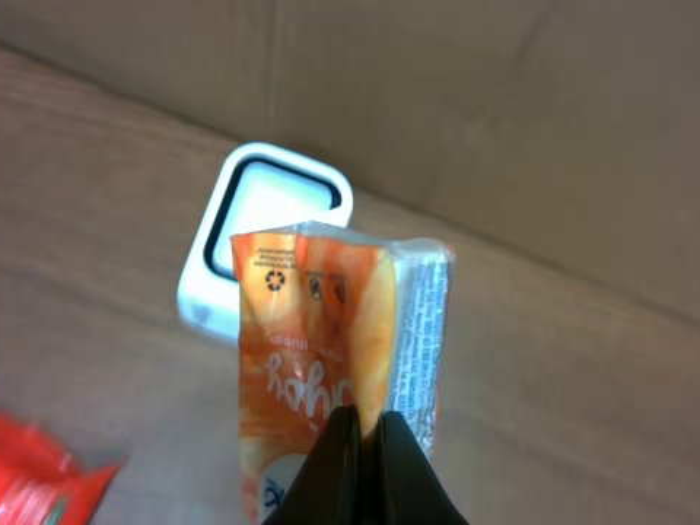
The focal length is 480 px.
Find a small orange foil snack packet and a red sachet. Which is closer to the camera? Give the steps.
Small orange foil snack packet: at (343, 289), depth ≈ 9.2 cm
Red sachet: at (13, 481), depth ≈ 27.5 cm
Comparison: 9.2 < 27.5
Answer: small orange foil snack packet
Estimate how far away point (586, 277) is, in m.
0.427
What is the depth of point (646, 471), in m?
0.380
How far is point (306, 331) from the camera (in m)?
0.100
